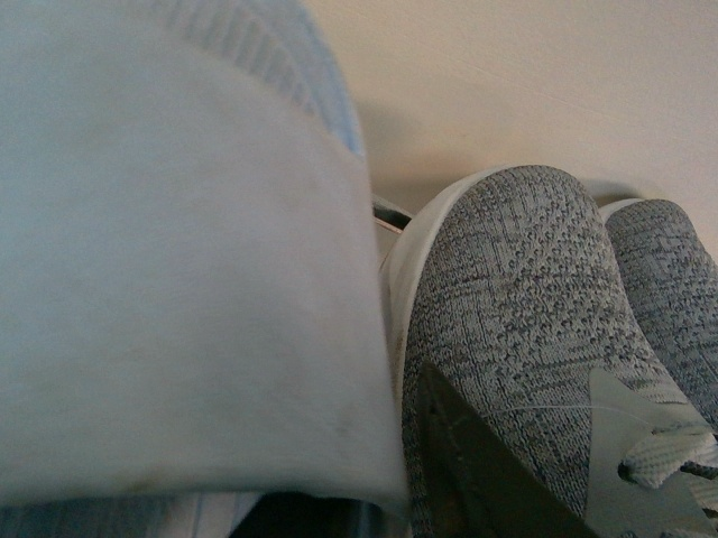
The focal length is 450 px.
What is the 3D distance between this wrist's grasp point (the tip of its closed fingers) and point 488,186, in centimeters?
6.7

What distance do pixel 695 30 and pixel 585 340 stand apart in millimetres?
104

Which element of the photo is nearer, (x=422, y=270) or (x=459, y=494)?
(x=459, y=494)

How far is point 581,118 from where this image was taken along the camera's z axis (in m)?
0.169

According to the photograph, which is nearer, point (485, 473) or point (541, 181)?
point (485, 473)

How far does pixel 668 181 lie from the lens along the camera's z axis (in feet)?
0.649

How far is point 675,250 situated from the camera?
182 mm

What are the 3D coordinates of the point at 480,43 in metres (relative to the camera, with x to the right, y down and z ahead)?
(0.039, -0.075, 0.144)

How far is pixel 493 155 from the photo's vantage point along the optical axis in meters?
0.189

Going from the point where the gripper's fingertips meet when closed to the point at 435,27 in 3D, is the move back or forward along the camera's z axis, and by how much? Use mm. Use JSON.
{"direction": "forward", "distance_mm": 40}

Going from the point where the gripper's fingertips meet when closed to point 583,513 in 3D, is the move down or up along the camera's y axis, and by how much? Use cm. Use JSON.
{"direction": "down", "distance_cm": 2.4}

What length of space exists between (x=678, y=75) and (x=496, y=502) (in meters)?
0.158

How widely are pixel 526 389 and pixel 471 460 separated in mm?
40

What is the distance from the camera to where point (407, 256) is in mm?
133

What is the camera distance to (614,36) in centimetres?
13.8

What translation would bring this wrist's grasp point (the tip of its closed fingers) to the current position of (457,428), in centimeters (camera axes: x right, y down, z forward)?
(0.8, 0.3, -2.6)

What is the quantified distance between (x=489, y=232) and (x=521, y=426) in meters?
0.053

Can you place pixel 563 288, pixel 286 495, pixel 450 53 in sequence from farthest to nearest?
pixel 450 53, pixel 563 288, pixel 286 495

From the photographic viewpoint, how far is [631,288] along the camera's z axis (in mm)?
182

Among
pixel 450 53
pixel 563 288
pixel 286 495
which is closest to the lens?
pixel 286 495

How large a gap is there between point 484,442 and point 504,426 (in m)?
0.032

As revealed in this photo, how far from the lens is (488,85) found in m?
0.159

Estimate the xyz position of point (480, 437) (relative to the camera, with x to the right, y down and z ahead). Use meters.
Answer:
(0.019, 0.026, 0.071)

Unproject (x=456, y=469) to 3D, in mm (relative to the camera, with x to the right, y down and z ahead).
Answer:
(16, 32, 74)

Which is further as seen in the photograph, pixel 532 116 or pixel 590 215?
pixel 532 116

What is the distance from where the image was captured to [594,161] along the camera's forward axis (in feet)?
0.627

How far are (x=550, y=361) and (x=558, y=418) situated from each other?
14mm
